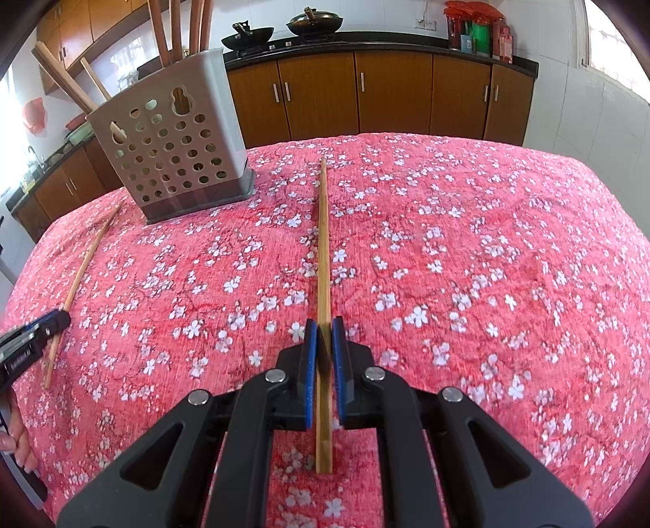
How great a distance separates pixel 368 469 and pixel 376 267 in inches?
4.51

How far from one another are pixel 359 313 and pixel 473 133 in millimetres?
1602

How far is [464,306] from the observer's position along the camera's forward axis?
12.8 centimetres

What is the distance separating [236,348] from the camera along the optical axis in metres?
0.126

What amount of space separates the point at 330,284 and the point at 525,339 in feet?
0.408

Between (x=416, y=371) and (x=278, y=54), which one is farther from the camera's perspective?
(x=278, y=54)

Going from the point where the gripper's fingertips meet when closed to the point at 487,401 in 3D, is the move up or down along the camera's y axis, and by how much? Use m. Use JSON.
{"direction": "down", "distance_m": 0.031}

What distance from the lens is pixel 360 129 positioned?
1231mm

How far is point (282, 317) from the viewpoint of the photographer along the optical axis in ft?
0.450

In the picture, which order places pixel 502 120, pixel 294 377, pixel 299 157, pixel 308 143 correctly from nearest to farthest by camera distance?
pixel 294 377, pixel 299 157, pixel 308 143, pixel 502 120

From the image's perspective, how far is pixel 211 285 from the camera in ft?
0.513

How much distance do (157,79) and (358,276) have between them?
21.0 centimetres

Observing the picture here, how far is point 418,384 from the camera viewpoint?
4.09 inches

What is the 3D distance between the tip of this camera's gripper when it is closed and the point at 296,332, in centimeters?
1.6

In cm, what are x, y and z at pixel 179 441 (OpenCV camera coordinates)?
(-3.7, 4.6, 4.4)

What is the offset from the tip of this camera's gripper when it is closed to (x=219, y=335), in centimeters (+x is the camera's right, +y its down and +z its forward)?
(-6.2, 0.5, 0.3)

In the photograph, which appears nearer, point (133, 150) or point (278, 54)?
point (133, 150)

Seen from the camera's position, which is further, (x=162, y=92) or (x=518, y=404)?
(x=162, y=92)

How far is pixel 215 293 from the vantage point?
0.499ft

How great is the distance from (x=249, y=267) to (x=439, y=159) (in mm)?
231

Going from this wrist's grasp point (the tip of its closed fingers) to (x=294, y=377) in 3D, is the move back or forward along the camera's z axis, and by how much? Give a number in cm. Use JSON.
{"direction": "back", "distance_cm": 5.0}

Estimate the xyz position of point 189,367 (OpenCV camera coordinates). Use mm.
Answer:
(-77, 59, 119)

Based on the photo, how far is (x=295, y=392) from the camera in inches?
2.85

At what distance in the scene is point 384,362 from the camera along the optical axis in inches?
4.47

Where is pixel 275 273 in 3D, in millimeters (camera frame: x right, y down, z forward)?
(-31, 6, 158)

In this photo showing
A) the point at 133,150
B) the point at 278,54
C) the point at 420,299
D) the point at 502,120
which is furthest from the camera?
the point at 502,120

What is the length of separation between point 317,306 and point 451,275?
0.280 feet
